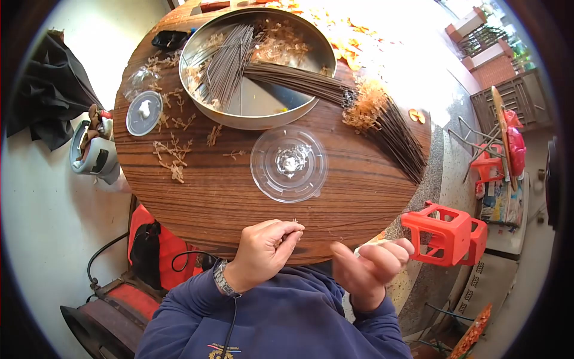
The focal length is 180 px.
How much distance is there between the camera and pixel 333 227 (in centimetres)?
34.1

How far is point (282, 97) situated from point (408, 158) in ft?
1.040

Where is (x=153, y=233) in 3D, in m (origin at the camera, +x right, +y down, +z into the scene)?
(-0.433, 0.168, 0.491)

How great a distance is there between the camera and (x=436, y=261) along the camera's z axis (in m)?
0.781

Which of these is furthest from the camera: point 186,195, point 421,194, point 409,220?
point 421,194

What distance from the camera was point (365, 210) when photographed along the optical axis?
0.351 metres

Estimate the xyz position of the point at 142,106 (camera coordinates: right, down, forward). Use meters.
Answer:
(-0.296, -0.165, 0.280)

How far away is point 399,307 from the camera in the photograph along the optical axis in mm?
1090

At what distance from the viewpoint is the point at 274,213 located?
0.327 metres

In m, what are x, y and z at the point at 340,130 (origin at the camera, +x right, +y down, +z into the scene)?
(0.118, -0.107, 0.343)

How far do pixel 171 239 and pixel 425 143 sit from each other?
2.738 ft

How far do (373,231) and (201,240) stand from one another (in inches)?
13.92

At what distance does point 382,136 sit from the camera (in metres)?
0.342

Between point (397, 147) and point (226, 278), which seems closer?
point (226, 278)

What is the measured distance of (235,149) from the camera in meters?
0.314

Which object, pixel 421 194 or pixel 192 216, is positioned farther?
pixel 421 194

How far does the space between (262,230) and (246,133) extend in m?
0.170

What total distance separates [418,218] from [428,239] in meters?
0.417

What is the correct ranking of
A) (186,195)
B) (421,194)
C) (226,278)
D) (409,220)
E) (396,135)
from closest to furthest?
(226,278), (186,195), (396,135), (409,220), (421,194)

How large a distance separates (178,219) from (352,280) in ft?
1.006

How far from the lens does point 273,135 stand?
12.76 inches

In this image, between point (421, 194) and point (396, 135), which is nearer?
point (396, 135)

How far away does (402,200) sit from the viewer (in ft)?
1.185
